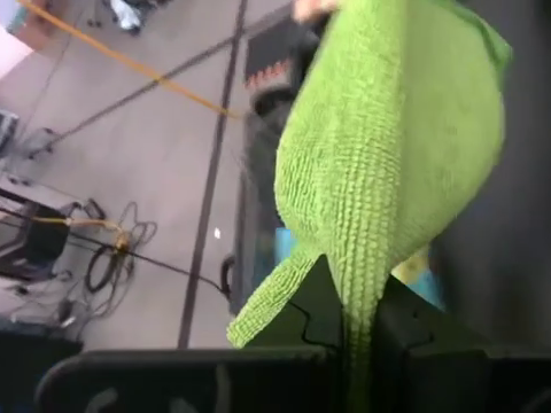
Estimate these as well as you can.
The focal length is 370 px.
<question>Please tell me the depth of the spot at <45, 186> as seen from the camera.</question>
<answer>roughly 11.9 ft</answer>
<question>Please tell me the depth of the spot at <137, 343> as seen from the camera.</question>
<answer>roughly 6.8 ft</answer>
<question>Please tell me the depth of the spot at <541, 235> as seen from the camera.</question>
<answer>roughly 0.9 ft</answer>
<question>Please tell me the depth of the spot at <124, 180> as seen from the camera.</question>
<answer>roughly 9.3 ft</answer>
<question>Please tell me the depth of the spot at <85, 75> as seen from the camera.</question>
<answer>roughly 13.9 ft</answer>
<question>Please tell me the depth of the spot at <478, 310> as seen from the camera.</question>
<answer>roughly 1.0 ft</answer>
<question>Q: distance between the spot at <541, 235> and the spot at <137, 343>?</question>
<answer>roughly 7.1 ft</answer>
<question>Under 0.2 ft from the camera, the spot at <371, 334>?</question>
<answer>nope</answer>
